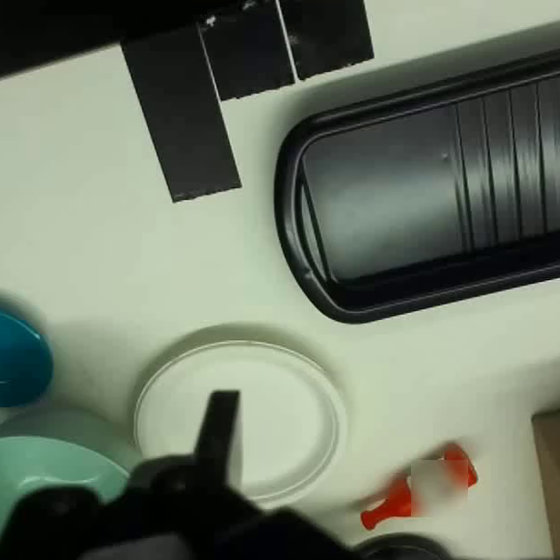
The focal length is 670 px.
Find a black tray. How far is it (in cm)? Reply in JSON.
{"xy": [471, 187], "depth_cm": 45.9}
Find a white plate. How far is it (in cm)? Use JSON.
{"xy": [293, 419], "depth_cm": 55.7}
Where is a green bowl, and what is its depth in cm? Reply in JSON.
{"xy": [63, 437], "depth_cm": 46.6}
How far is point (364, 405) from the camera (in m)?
0.56
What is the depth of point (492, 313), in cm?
51.5
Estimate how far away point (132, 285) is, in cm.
49.6
